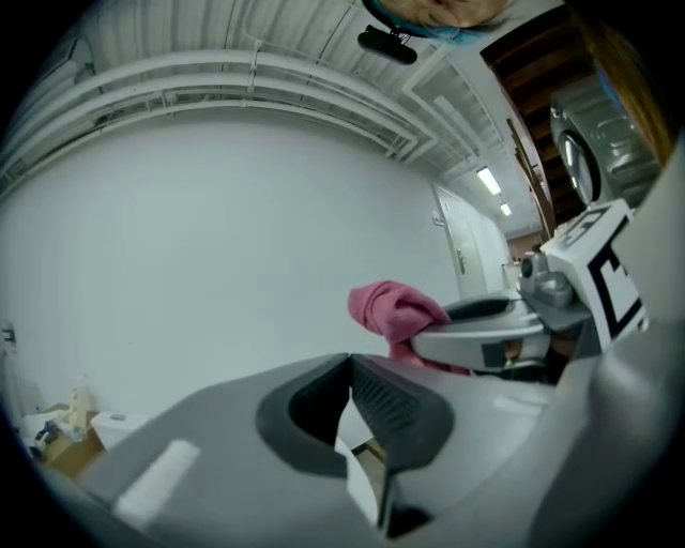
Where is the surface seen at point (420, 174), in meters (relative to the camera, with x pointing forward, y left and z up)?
(1.847, -0.987, 1.322)

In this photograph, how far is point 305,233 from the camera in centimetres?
94.9

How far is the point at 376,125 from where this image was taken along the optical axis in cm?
130.2

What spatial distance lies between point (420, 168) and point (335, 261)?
1.975 meters

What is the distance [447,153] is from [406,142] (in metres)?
0.906

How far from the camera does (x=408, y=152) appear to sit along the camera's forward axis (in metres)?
1.591

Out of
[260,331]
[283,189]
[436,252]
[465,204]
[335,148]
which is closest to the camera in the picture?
[260,331]

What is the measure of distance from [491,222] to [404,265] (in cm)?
463.7

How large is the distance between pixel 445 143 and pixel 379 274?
186.8cm

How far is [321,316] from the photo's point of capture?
91.1cm

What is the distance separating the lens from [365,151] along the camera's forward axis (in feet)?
4.533

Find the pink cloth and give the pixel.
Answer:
(394, 310)

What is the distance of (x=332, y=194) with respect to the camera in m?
1.097

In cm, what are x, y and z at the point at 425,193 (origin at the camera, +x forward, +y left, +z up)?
(181.0, -100.9, 102.8)

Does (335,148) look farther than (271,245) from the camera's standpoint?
Yes

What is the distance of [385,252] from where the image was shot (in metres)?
1.260

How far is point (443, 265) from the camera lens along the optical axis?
5.591ft

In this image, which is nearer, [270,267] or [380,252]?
[270,267]
